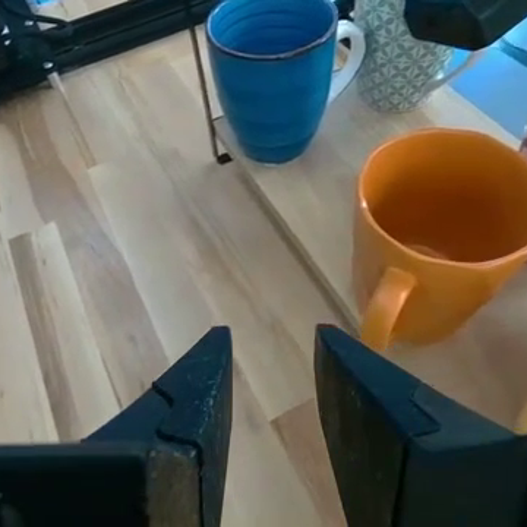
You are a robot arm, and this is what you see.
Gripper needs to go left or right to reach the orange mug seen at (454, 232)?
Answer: Right, as far as I can tell.
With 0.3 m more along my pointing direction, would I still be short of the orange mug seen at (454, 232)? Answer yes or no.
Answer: No
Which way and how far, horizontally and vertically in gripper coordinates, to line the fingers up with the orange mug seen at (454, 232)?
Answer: Move the gripper 0.123 m right and 0.026 m down.
